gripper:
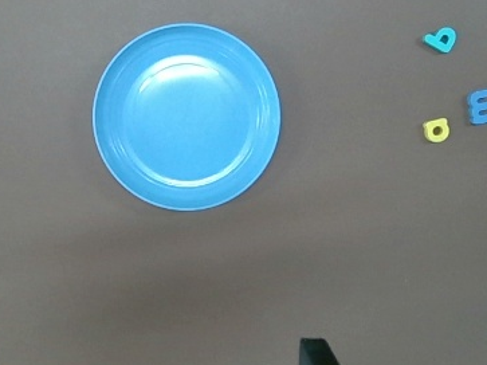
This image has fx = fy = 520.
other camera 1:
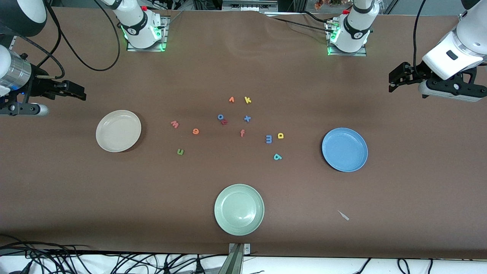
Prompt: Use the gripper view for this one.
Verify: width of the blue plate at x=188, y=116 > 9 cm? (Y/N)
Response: Y

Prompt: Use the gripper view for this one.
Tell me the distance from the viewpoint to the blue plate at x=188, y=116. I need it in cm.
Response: 56.6 cm

